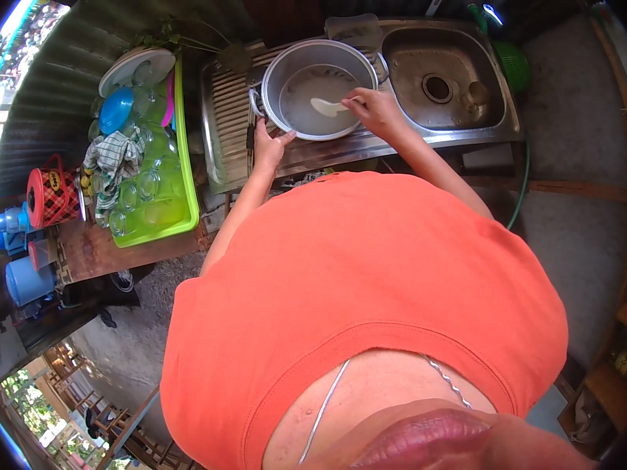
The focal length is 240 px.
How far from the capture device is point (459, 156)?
1.17 meters

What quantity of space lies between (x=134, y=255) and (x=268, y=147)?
61.0cm

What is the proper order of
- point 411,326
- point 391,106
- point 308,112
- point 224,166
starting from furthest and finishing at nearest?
point 224,166 > point 308,112 > point 391,106 > point 411,326

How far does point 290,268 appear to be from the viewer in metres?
0.20

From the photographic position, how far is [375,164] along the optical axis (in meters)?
0.99

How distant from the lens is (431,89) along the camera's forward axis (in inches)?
24.02

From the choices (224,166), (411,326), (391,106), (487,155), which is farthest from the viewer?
(487,155)

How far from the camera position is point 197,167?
0.91 meters

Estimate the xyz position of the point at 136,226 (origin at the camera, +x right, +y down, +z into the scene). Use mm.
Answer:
(-500, -20, 547)

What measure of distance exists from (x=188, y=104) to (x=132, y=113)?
36.1cm

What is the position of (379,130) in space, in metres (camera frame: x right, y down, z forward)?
(0.106, -0.166, 0.348)

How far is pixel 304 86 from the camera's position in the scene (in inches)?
20.53

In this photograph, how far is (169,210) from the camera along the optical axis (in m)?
0.52

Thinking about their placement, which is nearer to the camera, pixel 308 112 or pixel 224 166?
pixel 308 112

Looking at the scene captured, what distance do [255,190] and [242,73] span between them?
16.39 inches

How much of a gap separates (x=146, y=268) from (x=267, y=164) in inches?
58.11

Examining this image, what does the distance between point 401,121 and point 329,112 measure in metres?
0.19

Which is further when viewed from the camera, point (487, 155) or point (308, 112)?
point (487, 155)

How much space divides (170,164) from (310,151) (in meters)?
0.38

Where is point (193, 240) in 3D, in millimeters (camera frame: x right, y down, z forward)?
(-314, 16, 579)

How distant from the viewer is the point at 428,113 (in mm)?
630

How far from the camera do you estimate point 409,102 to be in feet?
2.09

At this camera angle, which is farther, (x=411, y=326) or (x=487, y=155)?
(x=487, y=155)
